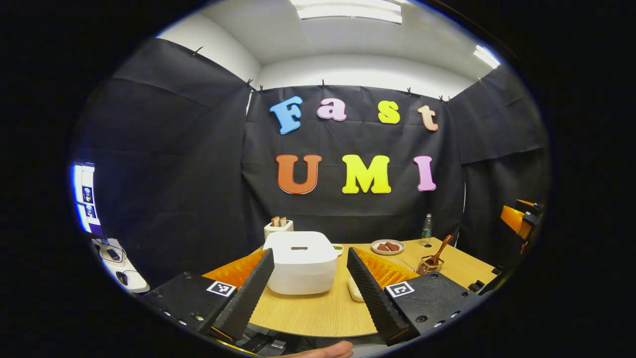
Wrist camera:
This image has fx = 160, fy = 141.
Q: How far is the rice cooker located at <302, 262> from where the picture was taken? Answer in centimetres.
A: 35.7 centimetres.
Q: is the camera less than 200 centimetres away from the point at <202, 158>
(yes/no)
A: Yes.
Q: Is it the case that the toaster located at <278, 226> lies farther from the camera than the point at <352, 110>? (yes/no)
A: No.
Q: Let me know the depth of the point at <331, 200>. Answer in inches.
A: 41.5 inches.
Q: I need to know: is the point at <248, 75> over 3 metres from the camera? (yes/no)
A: No.
